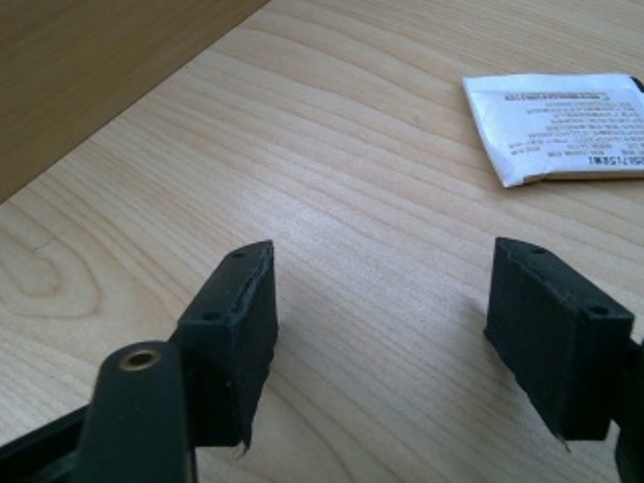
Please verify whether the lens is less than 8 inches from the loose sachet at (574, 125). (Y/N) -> Y
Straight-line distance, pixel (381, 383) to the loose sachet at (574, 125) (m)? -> Somewhere around 0.097 meters.
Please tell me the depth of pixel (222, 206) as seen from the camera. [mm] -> It's roughly 129 millimeters from the lens.
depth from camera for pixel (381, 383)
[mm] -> 100 millimeters.
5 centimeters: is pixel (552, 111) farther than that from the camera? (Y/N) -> Y
